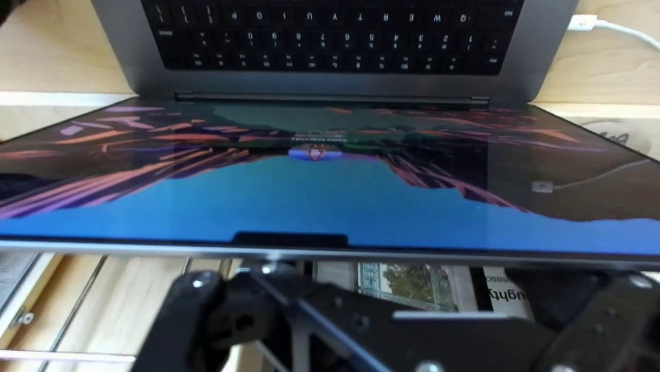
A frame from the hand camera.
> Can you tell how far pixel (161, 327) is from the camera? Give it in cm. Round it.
I'd say 9 cm.
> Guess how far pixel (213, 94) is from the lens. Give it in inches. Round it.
I'd say 13 in.
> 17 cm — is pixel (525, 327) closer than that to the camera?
yes
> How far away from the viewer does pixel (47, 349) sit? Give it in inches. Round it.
16 in from the camera.
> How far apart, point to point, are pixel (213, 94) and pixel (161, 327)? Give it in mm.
Estimated: 267 mm.
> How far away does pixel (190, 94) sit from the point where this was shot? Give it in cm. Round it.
Around 32 cm.
